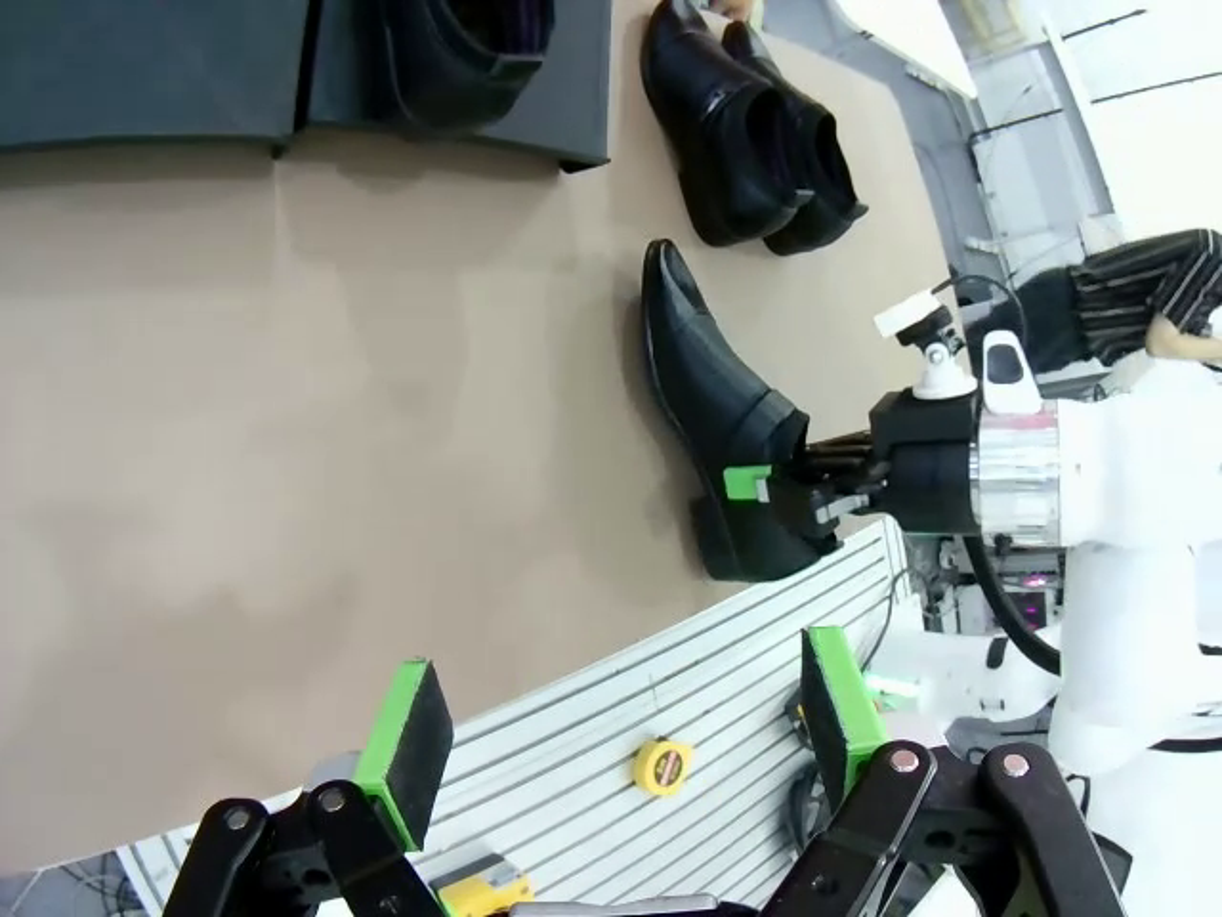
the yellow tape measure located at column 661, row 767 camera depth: 67.0 centimeters
